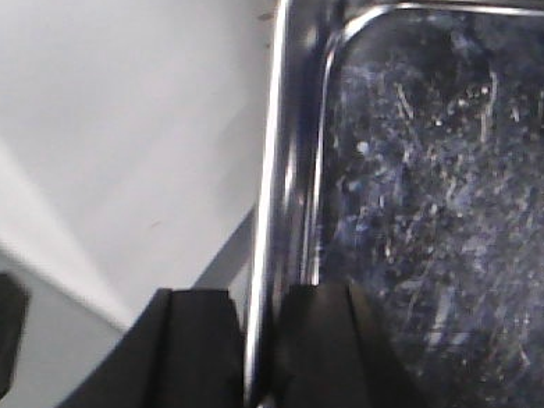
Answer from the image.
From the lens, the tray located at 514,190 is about 7in away.
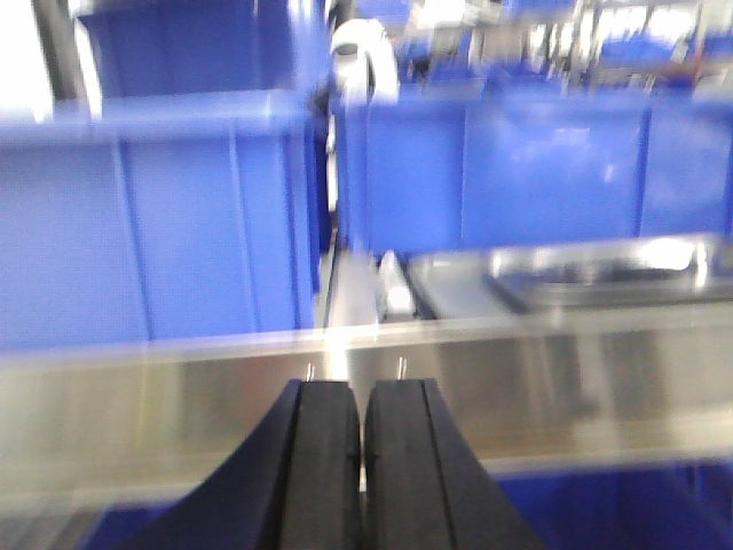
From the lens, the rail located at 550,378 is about 14in away.
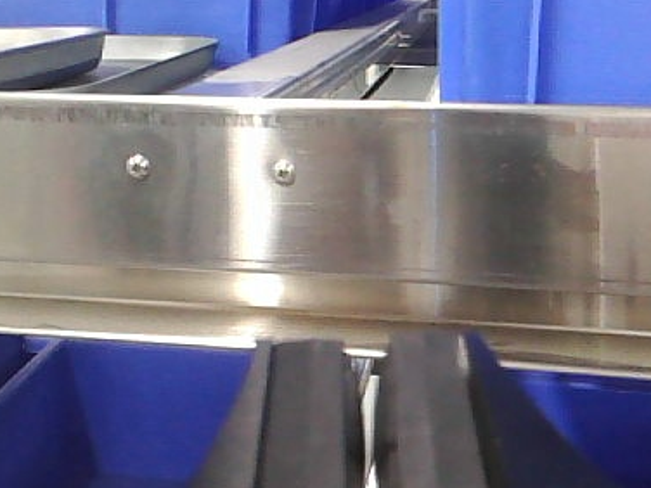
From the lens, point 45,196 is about 13in away.
